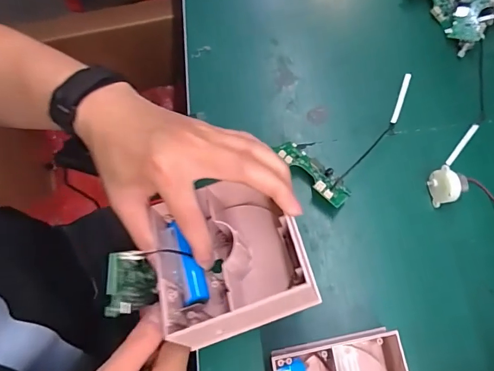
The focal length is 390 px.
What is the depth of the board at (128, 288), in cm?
29.3
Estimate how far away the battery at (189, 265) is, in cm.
29.9
